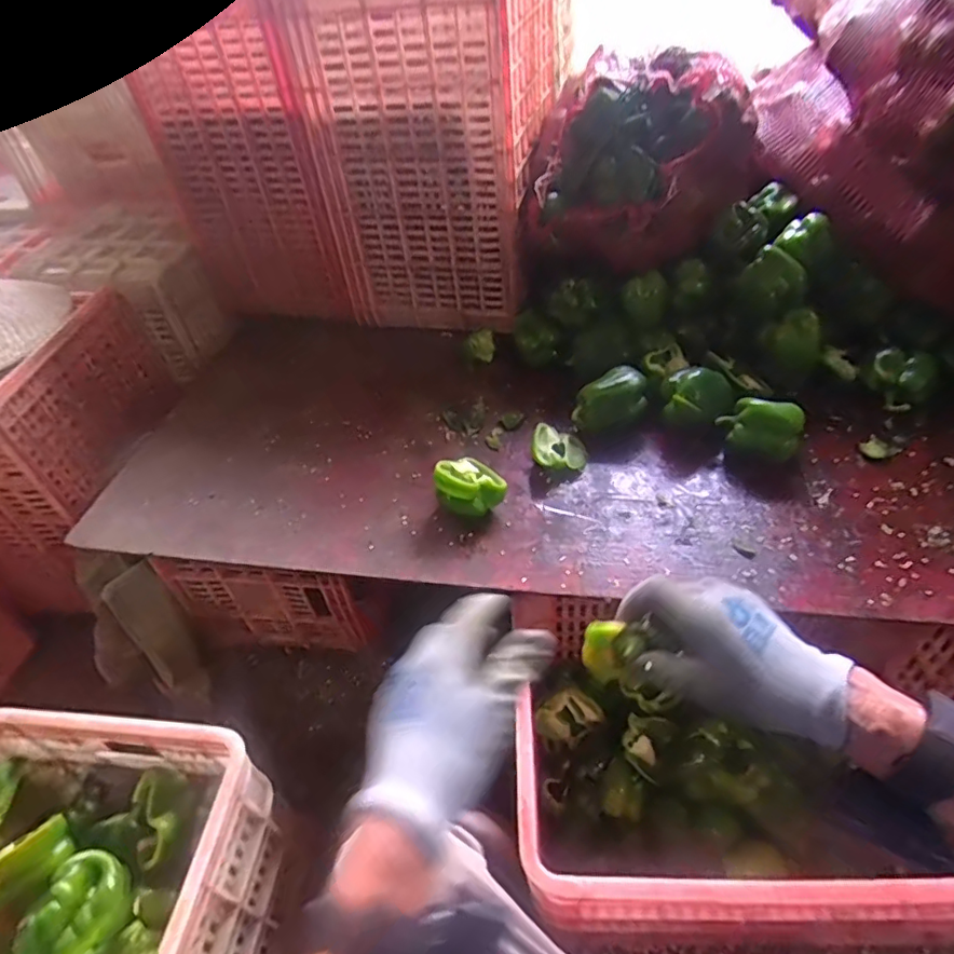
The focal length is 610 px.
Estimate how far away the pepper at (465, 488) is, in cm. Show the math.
Edges: (434, 487), (507, 487)
True size ≈ 8.9 cm
Size in the image = 507 − 434 = 73 px
Depth = focal length × true size ÷ size in the image = 610 × 8.9 ÷ 73 = 74.4 cm
